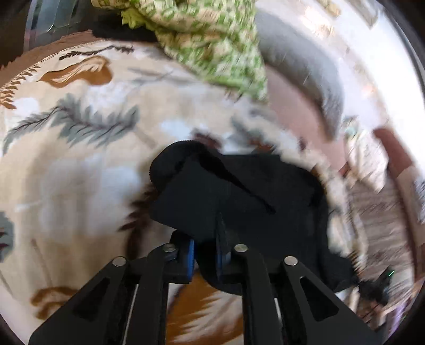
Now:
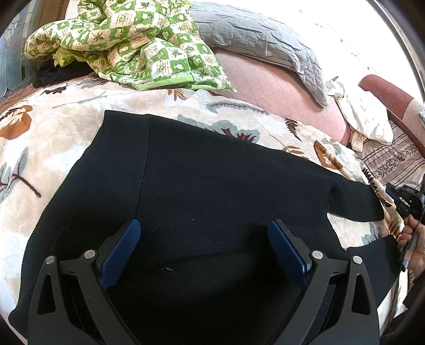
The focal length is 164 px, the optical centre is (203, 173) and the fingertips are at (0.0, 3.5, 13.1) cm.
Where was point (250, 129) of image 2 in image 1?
[273, 141]
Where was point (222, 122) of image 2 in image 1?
[256, 130]
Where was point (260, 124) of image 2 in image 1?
[281, 139]
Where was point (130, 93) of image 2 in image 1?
[197, 83]
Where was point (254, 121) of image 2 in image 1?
[277, 135]
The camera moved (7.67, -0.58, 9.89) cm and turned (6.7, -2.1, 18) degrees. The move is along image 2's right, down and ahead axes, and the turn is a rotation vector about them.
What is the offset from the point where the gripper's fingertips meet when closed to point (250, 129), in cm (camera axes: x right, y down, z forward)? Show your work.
In image 1: (273, 141)
Lens distortion: too large to triangulate
Depth ≈ 28.9 cm
Right of the camera ≈ 8.6 cm
Down from the camera ≈ -8.3 cm
From the fingertips = (right, down, depth) - fingertips = (8.6, -8.3, 28.9) - (0.0, 3.5, 13.1) = (8.6, -11.8, 15.8) cm
Between the fingers? no
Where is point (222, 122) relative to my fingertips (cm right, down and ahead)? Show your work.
In image 1: (256, 130)
Lens distortion: too large to triangulate
Depth ≈ 28.0 cm
Right of the camera ≈ 3.2 cm
Down from the camera ≈ -9.1 cm
From the fingertips = (right, down, depth) - fingertips = (3.2, -9.1, 28.0) - (0.0, 3.5, 13.1) = (3.2, -12.6, 14.9) cm
Between the fingers? no
